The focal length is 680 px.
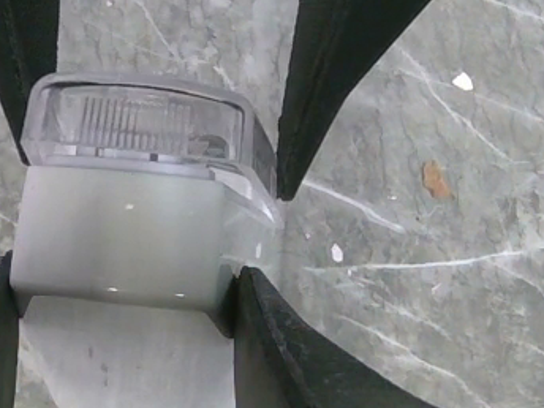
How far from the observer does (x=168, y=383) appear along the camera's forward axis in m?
0.155

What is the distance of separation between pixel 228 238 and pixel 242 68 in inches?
8.90

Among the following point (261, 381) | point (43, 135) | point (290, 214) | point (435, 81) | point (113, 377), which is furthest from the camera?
point (435, 81)

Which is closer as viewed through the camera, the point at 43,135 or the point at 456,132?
the point at 43,135

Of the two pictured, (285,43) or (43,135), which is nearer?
(43,135)

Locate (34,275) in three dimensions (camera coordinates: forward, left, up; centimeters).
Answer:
(11.8, 4.3, -1.3)

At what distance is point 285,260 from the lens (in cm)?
32.2

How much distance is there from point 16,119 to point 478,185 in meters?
0.253

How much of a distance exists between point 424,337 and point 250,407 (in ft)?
0.711

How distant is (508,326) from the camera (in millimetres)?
324

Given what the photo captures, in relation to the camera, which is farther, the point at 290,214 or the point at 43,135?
the point at 290,214

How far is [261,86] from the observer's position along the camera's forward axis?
0.341 metres

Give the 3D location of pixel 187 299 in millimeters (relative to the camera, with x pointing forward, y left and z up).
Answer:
(120, 15, -17)

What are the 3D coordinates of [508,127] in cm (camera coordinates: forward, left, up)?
(34.6, -11.1, 3.7)

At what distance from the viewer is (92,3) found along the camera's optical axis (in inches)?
13.57

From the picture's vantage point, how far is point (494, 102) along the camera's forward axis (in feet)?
1.143

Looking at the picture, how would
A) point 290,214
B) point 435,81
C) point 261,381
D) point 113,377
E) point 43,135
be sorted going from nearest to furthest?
point 261,381, point 43,135, point 113,377, point 290,214, point 435,81

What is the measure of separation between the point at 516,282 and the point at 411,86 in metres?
0.104

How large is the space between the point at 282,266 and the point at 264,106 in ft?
0.259

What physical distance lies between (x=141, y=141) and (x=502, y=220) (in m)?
0.247

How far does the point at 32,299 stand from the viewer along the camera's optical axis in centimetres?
12.3

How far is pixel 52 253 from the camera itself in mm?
118

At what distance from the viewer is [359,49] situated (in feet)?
0.386
